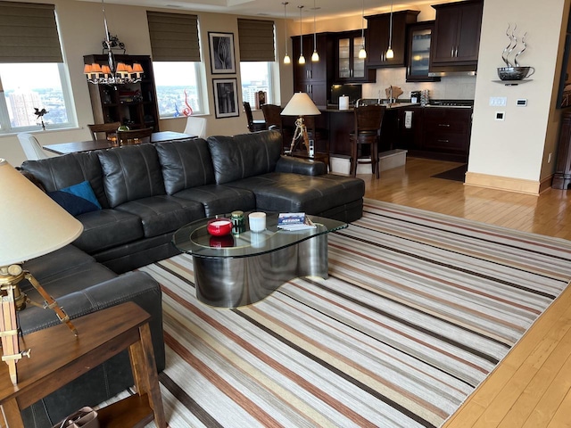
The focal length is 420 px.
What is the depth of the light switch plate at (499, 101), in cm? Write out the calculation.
Edges: (489, 101), (506, 101)
Physical size ≈ 21.7 cm
Apparent size = 506 - 489 = 17 px
Distance from the camera = focal length · physical size / apparent size = 420 · 21.7 / 17 = 536.1 cm
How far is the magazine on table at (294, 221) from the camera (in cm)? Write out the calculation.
Edges: (277, 225), (315, 224)
Physical size ≈ 27.6 cm
Apparent size = √((315 - 277)² + (225 - 224)²) = 38 px
Distance from the camera = focal length · physical size / apparent size = 420 · 27.6 / 38 = 305.1 cm
